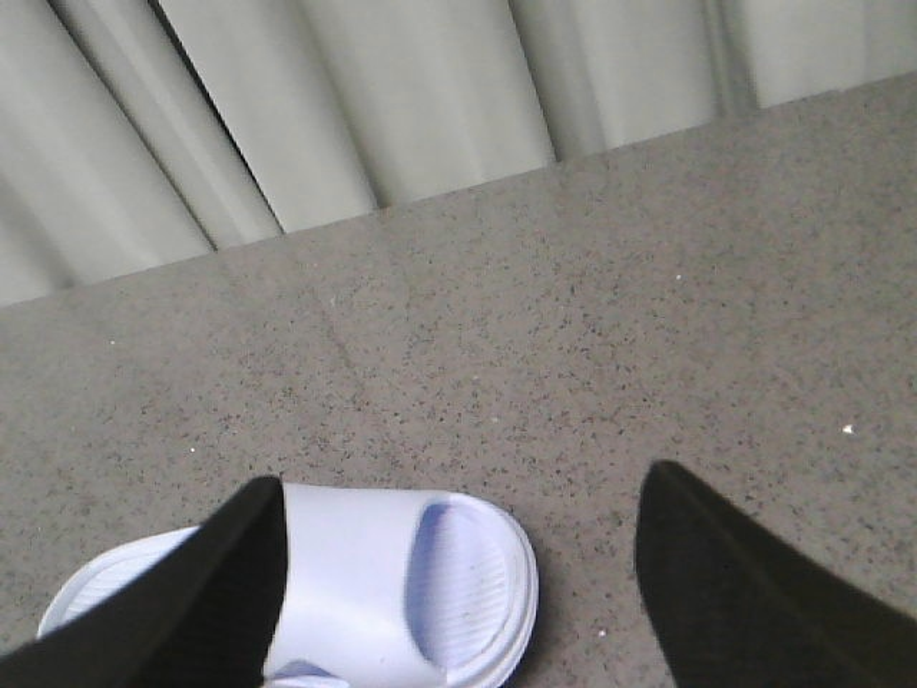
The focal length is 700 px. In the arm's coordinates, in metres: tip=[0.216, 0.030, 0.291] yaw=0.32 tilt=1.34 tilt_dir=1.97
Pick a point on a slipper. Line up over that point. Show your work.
Slipper: pixel (411, 588)
Going straight down, the gripper lands: below the picture
Gap right in the picture ≈ -0.068 m
Gap up in the picture ≈ 0.096 m
Picture right, in the arm's axes = (cos(yaw), sin(yaw)) = (cos(0.32), sin(0.32)) = (0.949, 0.315)
Picture up, in the arm's axes = (-sin(yaw), cos(yaw)) = (-0.315, 0.949)
Move = gap right × picture right + gap up × picture up = -0.068 × (0.949, 0.315) + 0.096 × (-0.315, 0.949) = (-0.095, 0.070) m
Target = tip + move = (0.216, 0.030) + (-0.095, 0.070) = (0.121, 0.100) m
Distance to move = √((-0.095)² + 0.070²) = 0.118 m
Lined up before the move (within 0.02 m)? 0.118 ≥ 0.02, so no
